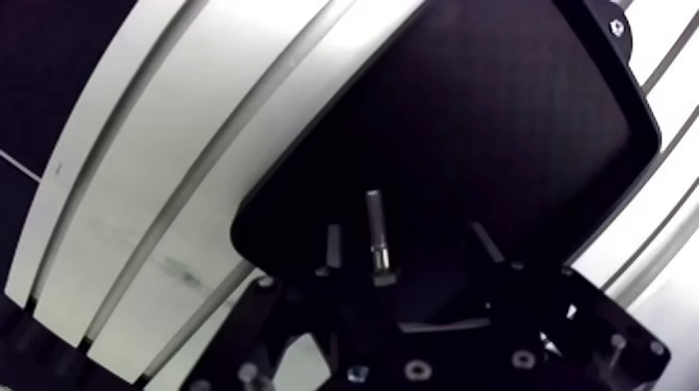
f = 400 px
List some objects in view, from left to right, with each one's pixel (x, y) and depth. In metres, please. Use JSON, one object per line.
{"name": "silver metal pin", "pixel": [384, 276], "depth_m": 0.188}
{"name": "black tray", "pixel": [522, 120], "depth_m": 0.176}

